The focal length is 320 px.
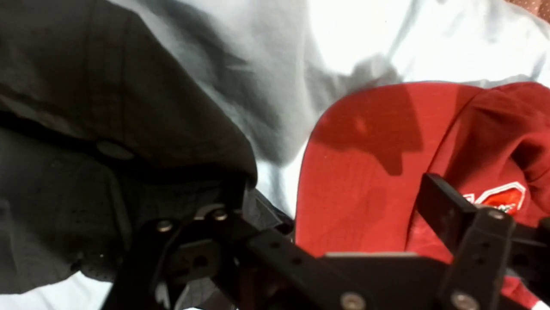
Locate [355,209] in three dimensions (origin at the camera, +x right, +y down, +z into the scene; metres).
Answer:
(0.050, 0.034, 0.202)

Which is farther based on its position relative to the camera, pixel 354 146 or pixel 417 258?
pixel 354 146

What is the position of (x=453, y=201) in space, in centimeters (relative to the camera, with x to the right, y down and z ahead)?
(7.3, 1.9, 13.1)

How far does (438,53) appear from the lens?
0.643 ft

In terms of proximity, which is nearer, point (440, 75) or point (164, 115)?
point (164, 115)

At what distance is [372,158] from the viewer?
0.632 feet

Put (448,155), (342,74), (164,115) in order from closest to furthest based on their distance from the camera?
(164,115) < (342,74) < (448,155)

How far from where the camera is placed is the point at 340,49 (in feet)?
0.562

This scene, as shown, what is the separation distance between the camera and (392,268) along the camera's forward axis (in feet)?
0.301

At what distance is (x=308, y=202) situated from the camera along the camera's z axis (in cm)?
19.6

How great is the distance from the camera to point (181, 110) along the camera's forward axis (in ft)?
0.461

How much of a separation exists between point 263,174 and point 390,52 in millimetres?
104

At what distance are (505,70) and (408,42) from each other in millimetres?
79

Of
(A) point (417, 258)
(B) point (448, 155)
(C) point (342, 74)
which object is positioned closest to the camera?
(A) point (417, 258)

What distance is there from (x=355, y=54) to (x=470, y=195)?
0.106m

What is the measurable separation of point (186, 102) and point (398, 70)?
12.7 cm

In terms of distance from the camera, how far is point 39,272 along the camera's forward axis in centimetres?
14.6

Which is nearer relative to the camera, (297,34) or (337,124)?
(297,34)

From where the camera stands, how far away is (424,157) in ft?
0.653

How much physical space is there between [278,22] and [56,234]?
143mm

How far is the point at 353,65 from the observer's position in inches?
7.00

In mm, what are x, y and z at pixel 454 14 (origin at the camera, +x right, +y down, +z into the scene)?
(110, -88, 196)

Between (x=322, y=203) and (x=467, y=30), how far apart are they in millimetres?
143
